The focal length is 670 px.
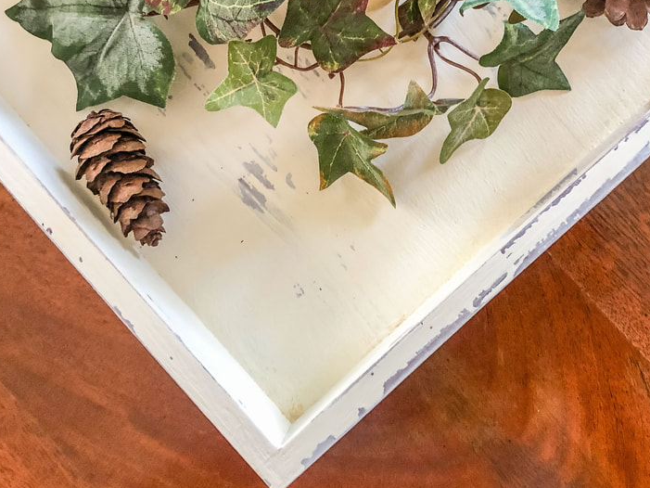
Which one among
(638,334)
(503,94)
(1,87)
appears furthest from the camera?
(638,334)

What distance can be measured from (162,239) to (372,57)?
163mm

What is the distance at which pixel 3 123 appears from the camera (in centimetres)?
37

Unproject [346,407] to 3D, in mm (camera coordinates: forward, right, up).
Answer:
(349, 12, -83)

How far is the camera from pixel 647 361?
481 millimetres

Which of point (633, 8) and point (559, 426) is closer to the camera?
point (633, 8)

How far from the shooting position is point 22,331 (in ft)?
1.67

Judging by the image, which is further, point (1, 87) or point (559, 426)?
point (559, 426)

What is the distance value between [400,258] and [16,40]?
10.2 inches

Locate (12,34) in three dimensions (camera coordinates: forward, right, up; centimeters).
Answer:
(40, -18, 12)

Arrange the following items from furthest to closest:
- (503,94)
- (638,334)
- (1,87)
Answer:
(638,334) > (1,87) > (503,94)

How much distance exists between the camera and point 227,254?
1.30ft

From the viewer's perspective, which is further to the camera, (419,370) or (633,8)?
(419,370)

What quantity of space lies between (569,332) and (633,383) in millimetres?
60

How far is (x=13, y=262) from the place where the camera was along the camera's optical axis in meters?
0.51

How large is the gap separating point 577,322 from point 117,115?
0.34m

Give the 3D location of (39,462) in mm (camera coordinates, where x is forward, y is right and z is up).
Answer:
(520, -208, -159)

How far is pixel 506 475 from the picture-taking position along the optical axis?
49cm

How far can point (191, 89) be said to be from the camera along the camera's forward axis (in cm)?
40

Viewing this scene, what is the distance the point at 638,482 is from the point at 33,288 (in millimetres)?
465

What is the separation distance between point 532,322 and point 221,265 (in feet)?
0.77

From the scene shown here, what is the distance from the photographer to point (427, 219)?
38 cm

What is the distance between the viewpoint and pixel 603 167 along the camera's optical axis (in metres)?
0.33
